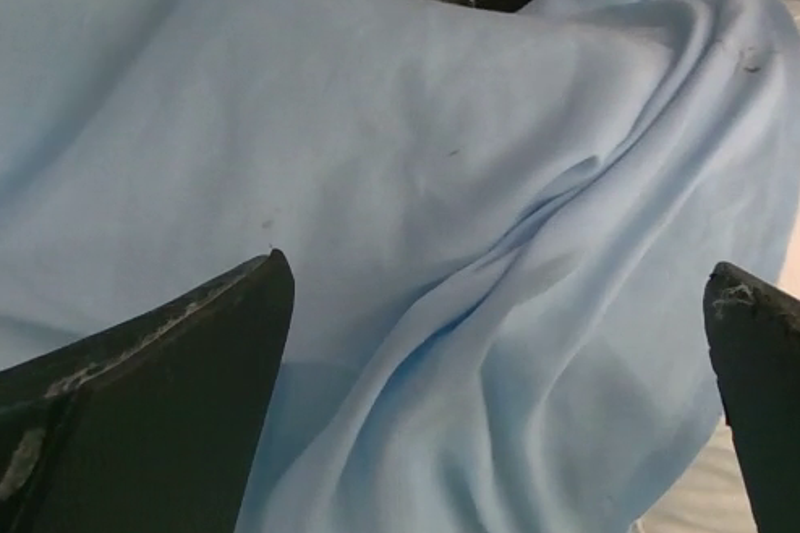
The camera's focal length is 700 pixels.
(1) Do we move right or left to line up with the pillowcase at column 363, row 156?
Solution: Left
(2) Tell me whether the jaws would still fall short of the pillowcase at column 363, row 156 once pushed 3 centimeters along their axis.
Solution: Yes
